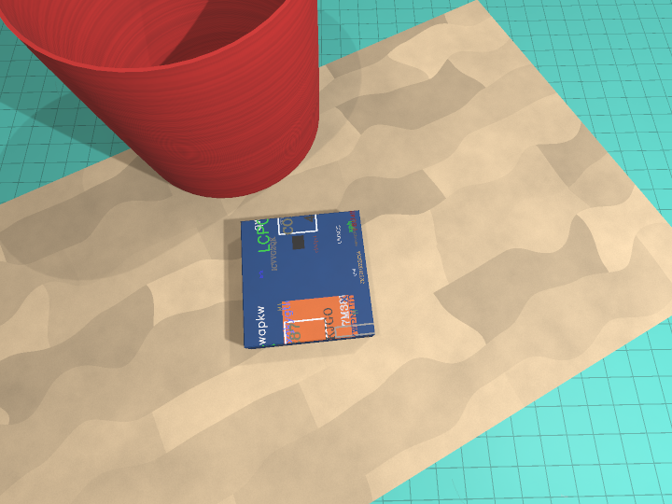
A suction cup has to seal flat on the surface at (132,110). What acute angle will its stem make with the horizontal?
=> approximately 1 deg
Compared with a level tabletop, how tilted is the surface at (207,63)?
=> approximately 90 deg
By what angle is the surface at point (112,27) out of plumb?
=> approximately 2 deg
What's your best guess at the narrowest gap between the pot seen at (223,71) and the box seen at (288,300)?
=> approximately 3.5 cm
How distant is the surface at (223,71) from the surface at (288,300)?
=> approximately 16.3 cm
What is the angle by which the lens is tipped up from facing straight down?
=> approximately 17 deg
